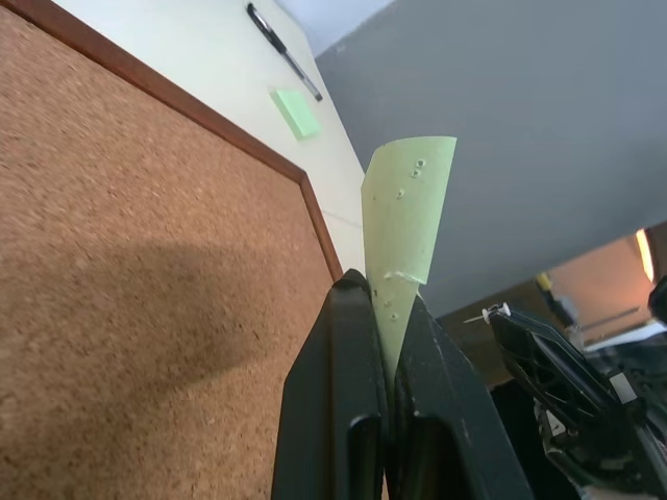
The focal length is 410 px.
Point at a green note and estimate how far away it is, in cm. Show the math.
Pixel: (401, 223)
Edges: (363, 242), (432, 257)
Span in the image = sqrt((432 - 363)**2 + (257 - 242)**2) = 71 px
Actual span ~ 1.4 cm
Depth = focal length * actual span / span in the image = 410 * 1.4 / 71 = 8.1 cm
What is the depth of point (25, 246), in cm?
10.8
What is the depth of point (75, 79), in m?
0.15
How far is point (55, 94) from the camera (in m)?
0.14
